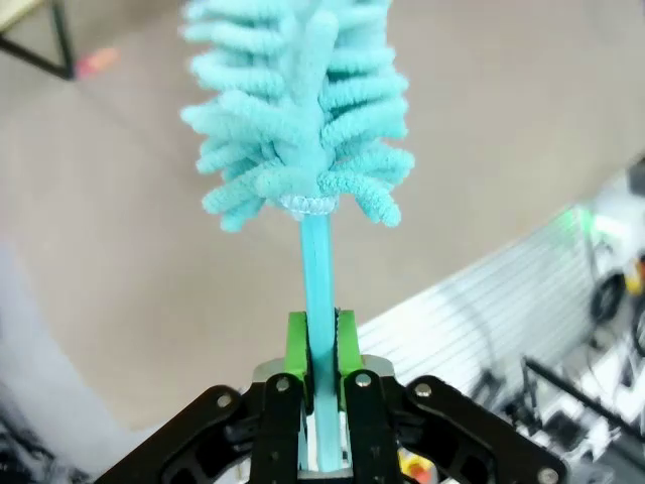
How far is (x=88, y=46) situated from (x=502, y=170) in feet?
1.778

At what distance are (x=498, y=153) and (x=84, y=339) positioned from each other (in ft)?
1.944

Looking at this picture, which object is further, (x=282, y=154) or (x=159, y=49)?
(x=159, y=49)

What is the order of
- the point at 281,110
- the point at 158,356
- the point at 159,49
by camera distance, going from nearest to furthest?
the point at 281,110
the point at 159,49
the point at 158,356

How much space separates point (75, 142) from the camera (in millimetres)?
331

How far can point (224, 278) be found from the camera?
403mm

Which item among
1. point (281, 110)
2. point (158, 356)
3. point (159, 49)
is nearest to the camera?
point (281, 110)

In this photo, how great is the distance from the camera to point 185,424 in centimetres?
9.1

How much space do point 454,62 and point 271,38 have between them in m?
0.388

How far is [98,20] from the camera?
0.988 feet

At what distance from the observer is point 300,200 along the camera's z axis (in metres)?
0.106

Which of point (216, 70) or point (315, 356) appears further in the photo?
point (315, 356)

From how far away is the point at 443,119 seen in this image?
416 millimetres

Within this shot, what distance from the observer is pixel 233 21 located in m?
0.097

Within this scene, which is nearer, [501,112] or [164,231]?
[164,231]

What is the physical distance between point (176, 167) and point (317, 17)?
318mm

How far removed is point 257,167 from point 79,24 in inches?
15.76

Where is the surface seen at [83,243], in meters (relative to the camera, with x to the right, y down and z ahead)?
(-0.279, -0.006, 0.358)

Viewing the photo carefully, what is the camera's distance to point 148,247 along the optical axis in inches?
14.78

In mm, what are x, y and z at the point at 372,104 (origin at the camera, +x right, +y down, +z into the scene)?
(15, -45, 109)

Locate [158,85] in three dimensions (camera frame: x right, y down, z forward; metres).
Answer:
(-0.179, -0.175, 0.339)

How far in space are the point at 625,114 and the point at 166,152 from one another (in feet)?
2.445

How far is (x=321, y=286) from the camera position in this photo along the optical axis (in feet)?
0.397
